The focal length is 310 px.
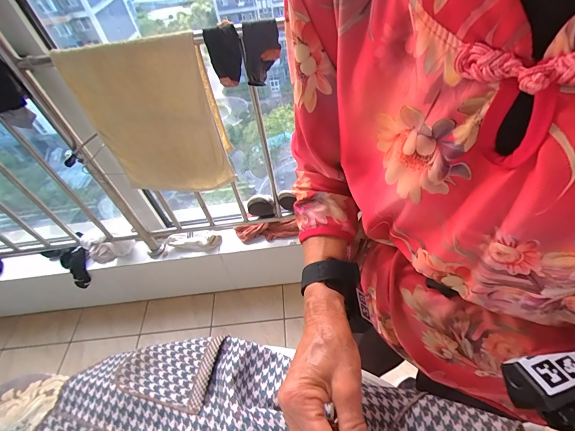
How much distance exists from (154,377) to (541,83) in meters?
0.486

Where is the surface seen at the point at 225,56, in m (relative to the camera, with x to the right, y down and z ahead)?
(-0.134, -0.347, 0.667)

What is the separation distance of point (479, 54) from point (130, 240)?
1190mm

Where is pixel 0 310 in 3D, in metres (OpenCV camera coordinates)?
(-1.239, 0.410, 1.322)

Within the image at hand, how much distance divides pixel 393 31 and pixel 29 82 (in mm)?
896

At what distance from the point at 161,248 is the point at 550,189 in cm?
118.0

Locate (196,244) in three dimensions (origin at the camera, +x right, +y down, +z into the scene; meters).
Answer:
(-0.343, 0.111, 1.159)

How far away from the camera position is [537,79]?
126 mm

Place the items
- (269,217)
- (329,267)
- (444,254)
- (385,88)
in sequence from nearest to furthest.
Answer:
(385,88)
(444,254)
(329,267)
(269,217)

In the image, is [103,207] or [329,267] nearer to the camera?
[329,267]

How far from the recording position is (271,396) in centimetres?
38.0

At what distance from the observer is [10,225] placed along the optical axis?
122.9cm

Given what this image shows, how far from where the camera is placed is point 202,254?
115.1 cm

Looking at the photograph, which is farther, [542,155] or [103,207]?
[103,207]

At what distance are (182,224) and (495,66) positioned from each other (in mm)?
1135

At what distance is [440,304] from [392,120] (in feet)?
0.639

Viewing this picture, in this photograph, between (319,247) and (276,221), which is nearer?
(319,247)

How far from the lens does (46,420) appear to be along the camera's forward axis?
386 mm

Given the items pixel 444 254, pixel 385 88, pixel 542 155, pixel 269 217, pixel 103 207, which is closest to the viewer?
pixel 542 155

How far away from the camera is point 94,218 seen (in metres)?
1.028

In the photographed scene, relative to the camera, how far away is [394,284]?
0.341 m

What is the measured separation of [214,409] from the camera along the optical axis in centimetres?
37.3

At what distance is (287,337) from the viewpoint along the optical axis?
1204 millimetres
